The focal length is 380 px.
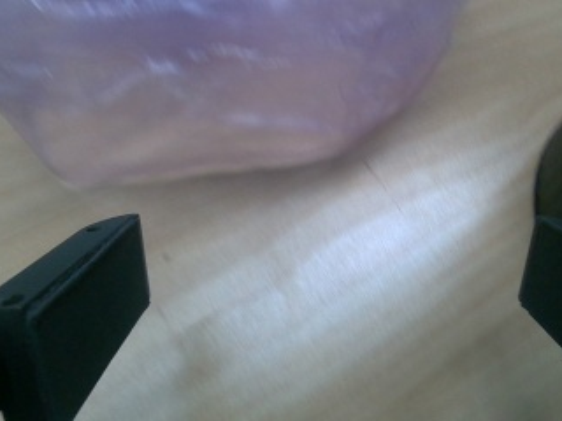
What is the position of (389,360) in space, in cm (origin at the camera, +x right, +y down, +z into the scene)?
(3.5, 4.9, 12.2)

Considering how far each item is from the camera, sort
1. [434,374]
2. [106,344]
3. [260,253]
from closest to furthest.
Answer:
[106,344] < [434,374] < [260,253]

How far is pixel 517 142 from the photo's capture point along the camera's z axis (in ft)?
0.537

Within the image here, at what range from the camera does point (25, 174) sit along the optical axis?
0.535 feet

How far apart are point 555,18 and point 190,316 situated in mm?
244

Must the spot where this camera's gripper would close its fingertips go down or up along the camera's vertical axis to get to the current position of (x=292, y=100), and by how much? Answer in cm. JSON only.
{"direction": "up", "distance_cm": 5.9}

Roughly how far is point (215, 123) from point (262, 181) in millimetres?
38

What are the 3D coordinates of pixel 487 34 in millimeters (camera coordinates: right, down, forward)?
(111, -95, 199)

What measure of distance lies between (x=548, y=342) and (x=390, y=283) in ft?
0.180

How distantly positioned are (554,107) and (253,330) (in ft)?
0.556

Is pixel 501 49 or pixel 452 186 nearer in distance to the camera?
pixel 452 186

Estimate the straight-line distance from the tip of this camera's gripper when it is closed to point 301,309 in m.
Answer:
0.034

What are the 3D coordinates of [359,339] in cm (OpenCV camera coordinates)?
(2.6, 4.3, 12.6)

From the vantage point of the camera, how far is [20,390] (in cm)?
5.7

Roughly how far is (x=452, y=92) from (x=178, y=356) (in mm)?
166

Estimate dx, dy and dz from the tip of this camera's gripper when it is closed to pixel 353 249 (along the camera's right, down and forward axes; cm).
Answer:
(1.3, 0.7, 2.9)

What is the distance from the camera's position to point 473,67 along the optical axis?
0.187 metres

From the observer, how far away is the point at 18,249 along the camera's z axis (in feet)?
0.480

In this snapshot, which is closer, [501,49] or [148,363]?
[148,363]

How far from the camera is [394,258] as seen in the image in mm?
140

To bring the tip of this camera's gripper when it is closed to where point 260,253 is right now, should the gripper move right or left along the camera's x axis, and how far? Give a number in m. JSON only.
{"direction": "left", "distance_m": 0.022}

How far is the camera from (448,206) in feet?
0.491

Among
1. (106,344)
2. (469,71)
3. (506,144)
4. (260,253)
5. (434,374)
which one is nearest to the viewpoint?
(106,344)

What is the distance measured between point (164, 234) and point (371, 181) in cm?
8.5

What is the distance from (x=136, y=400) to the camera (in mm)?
120

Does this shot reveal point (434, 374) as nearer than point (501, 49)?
Yes

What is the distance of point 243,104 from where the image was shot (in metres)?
0.178
